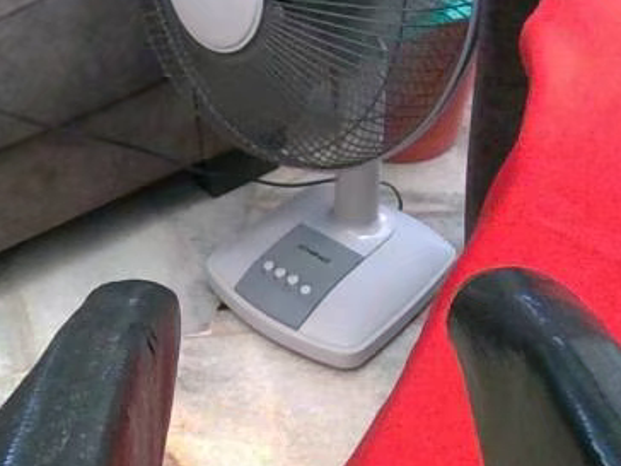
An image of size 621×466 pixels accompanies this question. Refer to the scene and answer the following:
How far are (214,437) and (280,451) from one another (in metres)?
0.069

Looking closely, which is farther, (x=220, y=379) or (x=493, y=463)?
(x=220, y=379)

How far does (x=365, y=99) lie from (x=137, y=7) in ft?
0.915

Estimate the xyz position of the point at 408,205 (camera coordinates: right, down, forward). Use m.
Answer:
(0.132, -0.037, 0.965)

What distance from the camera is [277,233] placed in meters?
0.834

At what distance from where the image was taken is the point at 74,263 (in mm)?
868

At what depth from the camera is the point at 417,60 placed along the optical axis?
51.3 centimetres

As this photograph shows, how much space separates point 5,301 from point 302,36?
52.9 centimetres

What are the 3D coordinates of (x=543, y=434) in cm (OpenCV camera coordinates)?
(2.5, 2.2, 7.5)

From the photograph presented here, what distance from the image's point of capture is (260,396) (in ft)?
2.368

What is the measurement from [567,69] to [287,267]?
518 mm

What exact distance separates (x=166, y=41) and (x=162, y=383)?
1.840 feet

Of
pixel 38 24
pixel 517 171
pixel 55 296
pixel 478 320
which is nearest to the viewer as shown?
pixel 478 320

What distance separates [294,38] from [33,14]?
10.60 inches

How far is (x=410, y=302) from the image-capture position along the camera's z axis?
2.519 ft

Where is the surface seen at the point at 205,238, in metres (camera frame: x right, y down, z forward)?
(-0.140, 0.007, 0.905)

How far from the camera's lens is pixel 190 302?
2.687 feet

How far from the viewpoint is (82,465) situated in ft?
0.190

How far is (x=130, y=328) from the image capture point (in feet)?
0.264

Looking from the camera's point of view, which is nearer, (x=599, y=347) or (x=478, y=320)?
(x=599, y=347)

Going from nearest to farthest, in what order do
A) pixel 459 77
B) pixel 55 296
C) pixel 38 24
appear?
pixel 459 77, pixel 38 24, pixel 55 296

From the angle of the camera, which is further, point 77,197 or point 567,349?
point 77,197

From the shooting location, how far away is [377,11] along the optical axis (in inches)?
19.93
